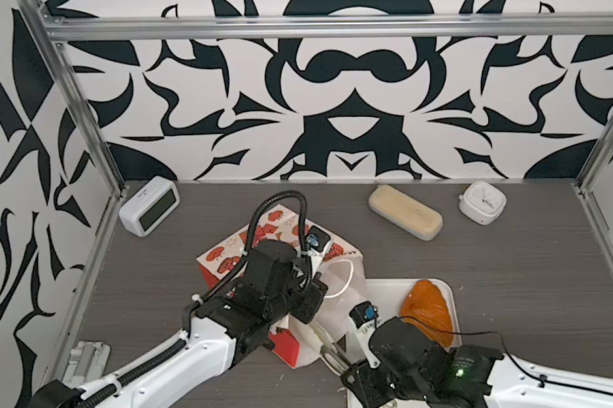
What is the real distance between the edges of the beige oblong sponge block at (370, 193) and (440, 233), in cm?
18.9
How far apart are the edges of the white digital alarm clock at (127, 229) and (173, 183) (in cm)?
14.5
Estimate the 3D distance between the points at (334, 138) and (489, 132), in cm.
36.8
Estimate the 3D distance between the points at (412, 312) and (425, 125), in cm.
45.6
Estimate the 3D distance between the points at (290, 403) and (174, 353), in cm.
39.4
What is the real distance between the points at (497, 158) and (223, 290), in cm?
83.3
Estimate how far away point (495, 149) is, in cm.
121.1
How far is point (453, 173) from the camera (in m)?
1.264
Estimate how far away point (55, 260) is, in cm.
102.9
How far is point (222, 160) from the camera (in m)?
1.210
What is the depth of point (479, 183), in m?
1.178
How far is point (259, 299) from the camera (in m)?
0.652
